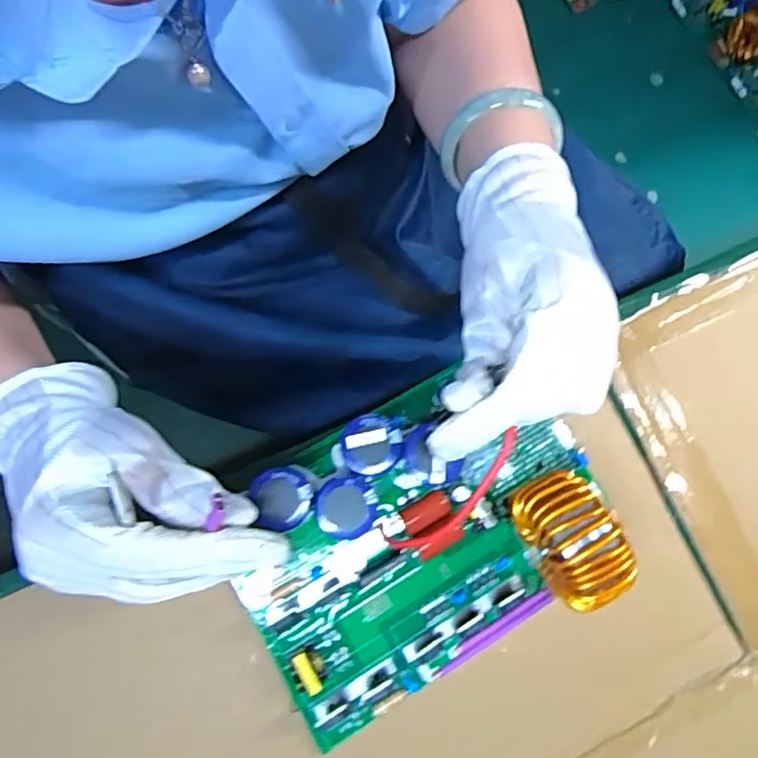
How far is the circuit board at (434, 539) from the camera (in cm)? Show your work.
Edges: (257, 628), (584, 455)
Actual size ≈ 18.7 cm
Size in pixels = √((584 - 257)² + (628 - 455)²) = 370 px
Focal length ≈ 620 px
Distance = focal length × actual size / size in pixels = 620 × 18.7 / 370 = 31.3 cm
